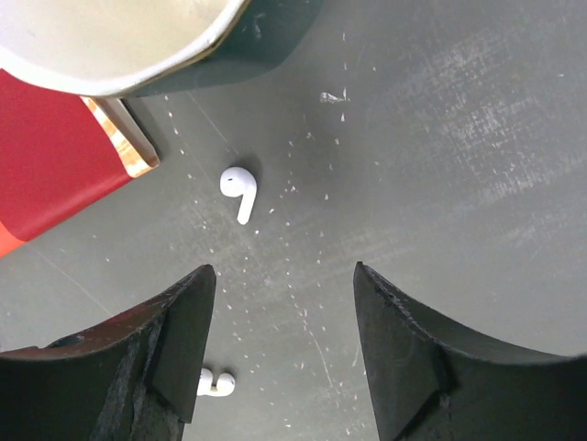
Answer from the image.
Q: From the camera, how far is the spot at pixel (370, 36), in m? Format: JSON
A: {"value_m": 0.158}
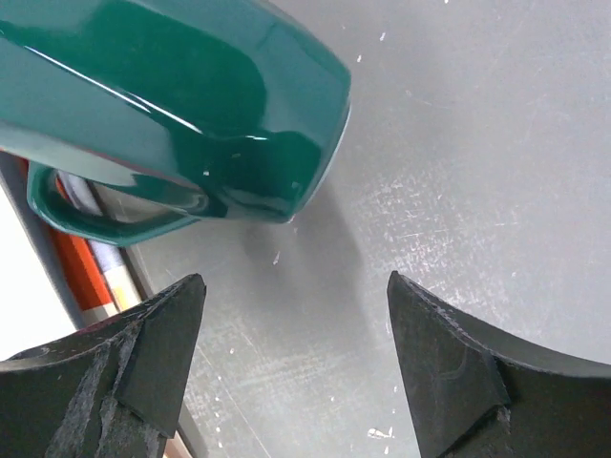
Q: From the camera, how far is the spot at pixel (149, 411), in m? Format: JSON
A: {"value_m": 0.095}
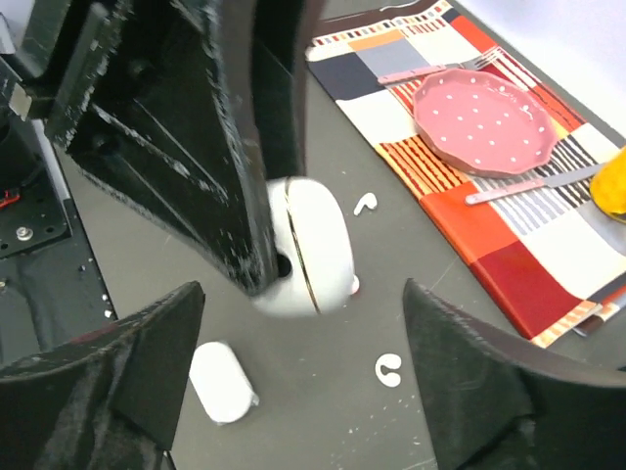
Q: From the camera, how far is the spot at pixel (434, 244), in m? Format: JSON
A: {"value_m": 0.427}
